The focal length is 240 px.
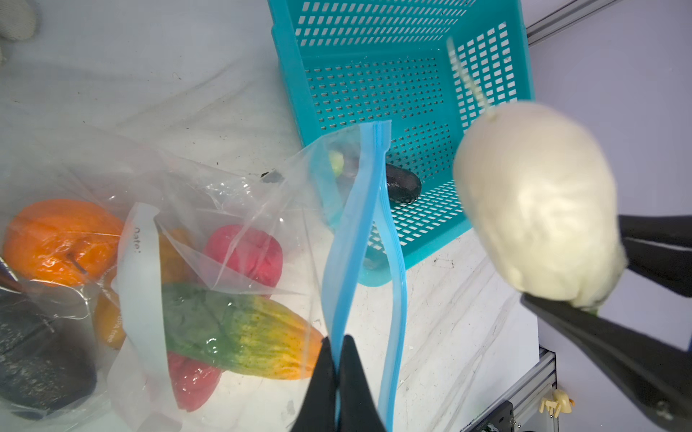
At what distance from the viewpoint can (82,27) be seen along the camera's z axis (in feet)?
0.636

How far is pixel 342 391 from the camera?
68 millimetres

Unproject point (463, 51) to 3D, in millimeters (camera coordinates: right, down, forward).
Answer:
(191, -232, 376)

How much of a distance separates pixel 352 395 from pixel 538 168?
0.084m

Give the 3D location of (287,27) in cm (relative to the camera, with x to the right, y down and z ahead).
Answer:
(-3.7, -12.1, 17.0)

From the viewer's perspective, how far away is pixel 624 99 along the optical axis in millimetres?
460

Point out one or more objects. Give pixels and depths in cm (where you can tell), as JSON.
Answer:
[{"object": "pink-red ball", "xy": [243, 254]}, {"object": "big clear crinkly zip-top bag", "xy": [231, 187]}, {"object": "round orange fruit", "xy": [60, 239], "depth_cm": 16.7}, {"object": "long green-and-yellow fruit", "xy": [240, 333], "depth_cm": 15.8}, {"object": "dark eggplant", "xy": [37, 355]}]

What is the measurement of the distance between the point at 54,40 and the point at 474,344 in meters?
0.642

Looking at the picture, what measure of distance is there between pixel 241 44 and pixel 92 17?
114 mm

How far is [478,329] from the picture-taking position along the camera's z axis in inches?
17.98

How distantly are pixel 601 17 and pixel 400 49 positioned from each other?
45.8 centimetres

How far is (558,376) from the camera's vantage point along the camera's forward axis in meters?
0.614

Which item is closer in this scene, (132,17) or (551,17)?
(132,17)

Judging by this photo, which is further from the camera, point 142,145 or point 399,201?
point 399,201

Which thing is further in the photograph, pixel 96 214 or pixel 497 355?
pixel 497 355

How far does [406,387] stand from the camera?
369 mm

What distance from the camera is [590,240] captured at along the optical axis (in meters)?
0.085

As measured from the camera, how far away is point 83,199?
0.193 m
